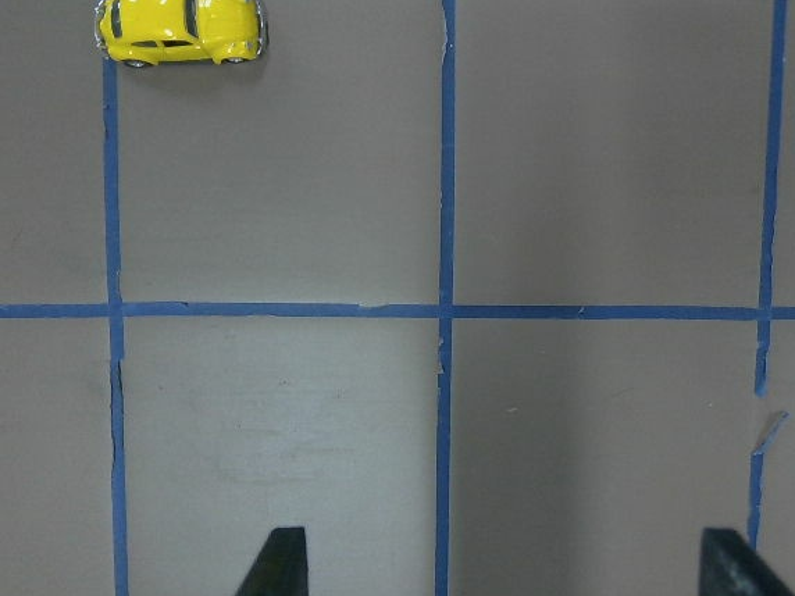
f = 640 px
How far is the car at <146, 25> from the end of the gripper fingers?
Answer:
42.2 cm.
